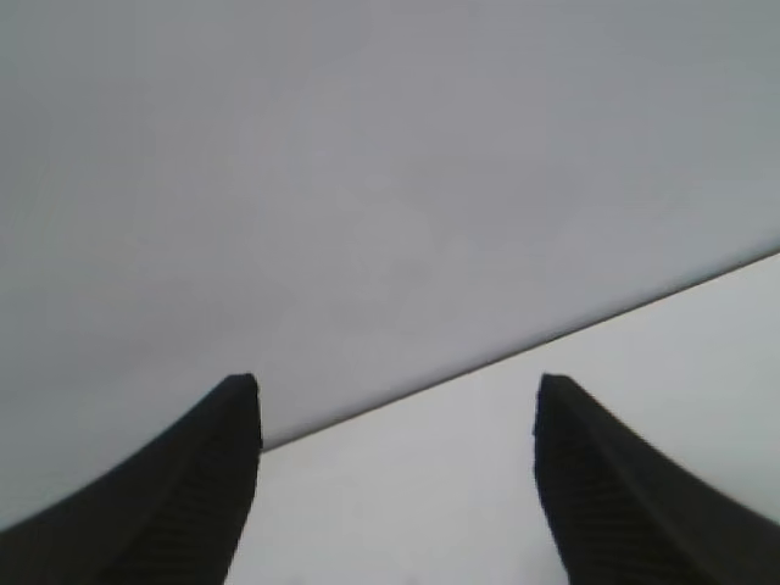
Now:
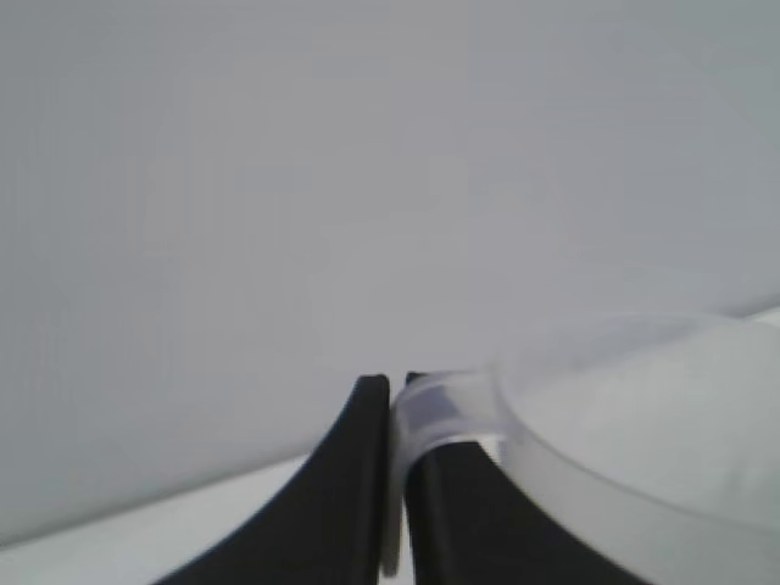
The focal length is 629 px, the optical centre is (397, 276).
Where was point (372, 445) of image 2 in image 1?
on the gripper
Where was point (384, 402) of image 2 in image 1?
on the gripper
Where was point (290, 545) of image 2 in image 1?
on the gripper
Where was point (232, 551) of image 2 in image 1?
on the gripper
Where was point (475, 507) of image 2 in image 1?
on the gripper
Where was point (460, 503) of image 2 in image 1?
on the gripper
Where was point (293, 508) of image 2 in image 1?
on the gripper
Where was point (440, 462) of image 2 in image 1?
on the gripper
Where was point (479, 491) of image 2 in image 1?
on the gripper
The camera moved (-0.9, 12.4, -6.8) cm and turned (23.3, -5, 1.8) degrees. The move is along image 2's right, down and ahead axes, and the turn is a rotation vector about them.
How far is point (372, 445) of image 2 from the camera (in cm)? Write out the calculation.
Match in image 1: it moves with the camera, so can't triangulate
Depth ~ 9.2 cm
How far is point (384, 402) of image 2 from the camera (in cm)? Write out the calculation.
Match in image 1: it moves with the camera, so can't triangulate
Depth ~ 10.6 cm
